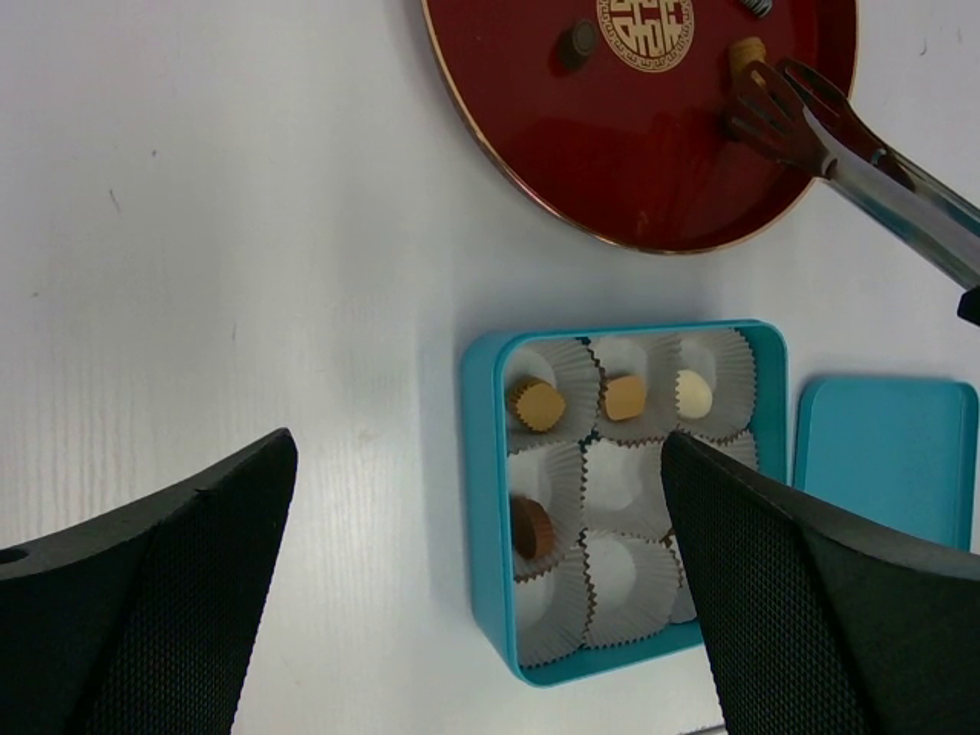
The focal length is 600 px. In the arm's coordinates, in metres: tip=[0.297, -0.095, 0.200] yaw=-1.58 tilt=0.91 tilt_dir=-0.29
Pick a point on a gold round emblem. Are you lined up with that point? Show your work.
Gold round emblem: at (648, 31)
Going straight down, the gripper lands at: (365, 399)
Error right in the picture ~ 0.170 m
Error up in the picture ~ 0.223 m
Picture right, in the arm's axes = (cos(yaw), sin(yaw)) = (cos(-1.58), sin(-1.58)) = (-0.009, -1.000)
Picture up, in the arm's axes = (-sin(yaw), cos(yaw)) = (1.000, -0.009)
Move = error right * picture right + error up * picture up = 0.170 * (-0.009, -1.000) + 0.223 * (1.000, -0.009) = (0.221, -0.172) m
Goal = tip + move = (0.297, -0.095) + (0.221, -0.172) = (0.518, -0.267) m
Distance to move = sqrt(0.221**2 + (-0.172)**2) = 0.280 m
Lined up (within 0.02 m)? 0.280 >= 0.02, so no
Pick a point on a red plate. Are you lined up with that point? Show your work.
Red plate: at (614, 144)
Going straight down, the gripper lands at: (365, 399)
Error right in the picture ~ 0.147 m
Error up in the picture ~ 0.150 m
Picture right, in the arm's axes = (cos(yaw), sin(yaw)) = (cos(-1.58), sin(-1.58)) = (-0.009, -1.000)
Picture up, in the arm's axes = (-sin(yaw), cos(yaw)) = (1.000, -0.009)
Move = error right * picture right + error up * picture up = 0.147 * (-0.009, -1.000) + 0.150 * (1.000, -0.009) = (0.149, -0.148) m
Goal = tip + move = (0.297, -0.095) + (0.149, -0.148) = (0.446, -0.243) m
Distance to move = sqrt(0.149**2 + (-0.148)**2) = 0.210 m
Lined up (within 0.02 m)? 0.210 >= 0.02, so no
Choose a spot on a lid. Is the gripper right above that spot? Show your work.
Lid: at (885, 444)
Going straight down, the gripper lands at: (365, 399)
Error right in the picture ~ 0.396 m
Error up in the picture ~ -0.043 m
Picture right, in the arm's axes = (cos(yaw), sin(yaw)) = (cos(-1.58), sin(-1.58)) = (-0.009, -1.000)
Picture up, in the arm's axes = (-sin(yaw), cos(yaw)) = (1.000, -0.009)
Move = error right * picture right + error up * picture up = 0.396 * (-0.009, -1.000) + (-0.043) * (1.000, -0.009) = (-0.047, -0.396) m
Goal = tip + move = (0.297, -0.095) + (-0.047, -0.396) = (0.250, -0.491) m
Distance to move = sqrt((-0.047)**2 + (-0.396)**2) = 0.399 m
Lined up (within 0.02 m)? 0.399 >= 0.02, so no
